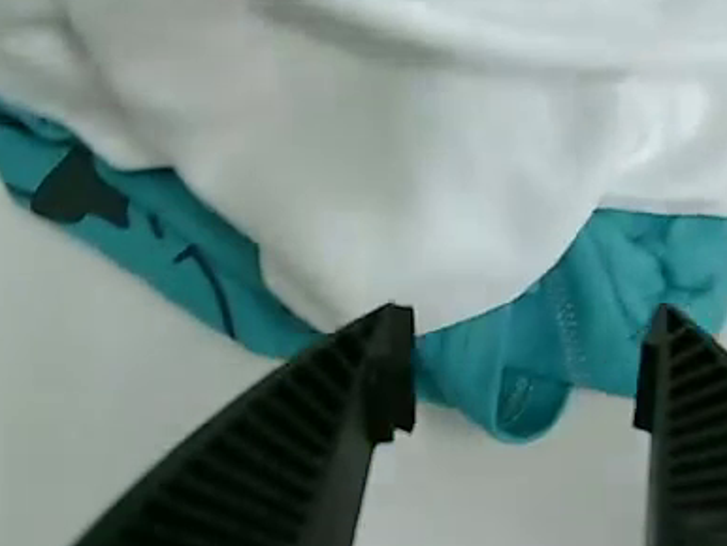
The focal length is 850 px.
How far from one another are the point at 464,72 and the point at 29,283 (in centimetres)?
17.3

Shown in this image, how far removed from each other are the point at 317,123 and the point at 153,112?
39 mm

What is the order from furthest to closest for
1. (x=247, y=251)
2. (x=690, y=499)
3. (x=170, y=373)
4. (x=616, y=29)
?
(x=170, y=373)
(x=247, y=251)
(x=616, y=29)
(x=690, y=499)

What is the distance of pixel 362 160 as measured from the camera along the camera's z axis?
203mm

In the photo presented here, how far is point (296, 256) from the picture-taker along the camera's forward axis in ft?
0.670

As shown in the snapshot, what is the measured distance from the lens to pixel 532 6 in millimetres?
190

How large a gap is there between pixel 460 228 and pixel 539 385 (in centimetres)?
6.0

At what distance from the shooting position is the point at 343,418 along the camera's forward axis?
0.358 feet

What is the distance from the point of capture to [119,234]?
0.253 metres

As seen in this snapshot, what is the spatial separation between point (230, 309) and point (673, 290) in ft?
0.398

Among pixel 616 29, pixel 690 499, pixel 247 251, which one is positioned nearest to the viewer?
pixel 690 499

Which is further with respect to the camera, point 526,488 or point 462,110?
point 526,488

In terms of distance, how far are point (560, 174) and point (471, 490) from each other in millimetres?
102

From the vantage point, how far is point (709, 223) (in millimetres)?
210

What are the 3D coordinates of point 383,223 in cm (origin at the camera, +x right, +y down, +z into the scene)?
(0.5, -1.2, 19.9)

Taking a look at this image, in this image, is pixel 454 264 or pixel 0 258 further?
pixel 0 258

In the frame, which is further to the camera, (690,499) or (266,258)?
(266,258)

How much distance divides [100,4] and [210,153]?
41 mm

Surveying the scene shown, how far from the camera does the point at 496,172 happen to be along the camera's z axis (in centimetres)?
19.7

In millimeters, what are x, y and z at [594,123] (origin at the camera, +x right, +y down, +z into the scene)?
(54, -35, 193)

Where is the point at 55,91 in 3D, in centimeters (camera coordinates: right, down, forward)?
(-7.8, -4.7, 22.5)

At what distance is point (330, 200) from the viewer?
20.3 centimetres

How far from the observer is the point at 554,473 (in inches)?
9.34
